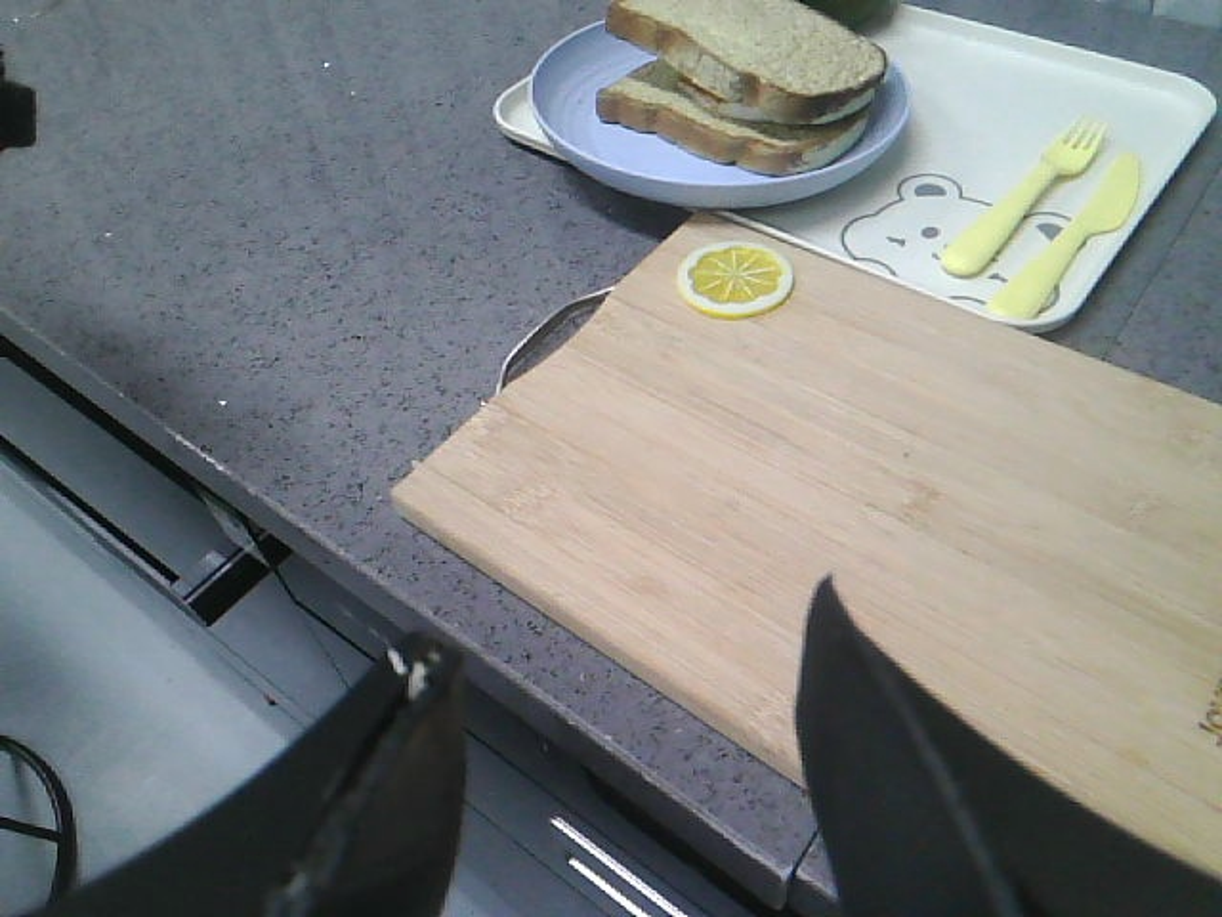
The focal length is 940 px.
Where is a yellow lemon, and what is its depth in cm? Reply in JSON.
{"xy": [728, 277], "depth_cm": 47.3}
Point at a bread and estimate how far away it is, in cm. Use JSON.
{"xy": [646, 104], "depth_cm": 55.9}
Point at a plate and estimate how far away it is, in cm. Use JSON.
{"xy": [707, 186], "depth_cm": 48.9}
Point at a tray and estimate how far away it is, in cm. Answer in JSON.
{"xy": [995, 94], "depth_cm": 59.3}
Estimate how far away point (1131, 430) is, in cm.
39.5
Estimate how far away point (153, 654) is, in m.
1.32
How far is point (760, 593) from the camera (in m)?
0.36
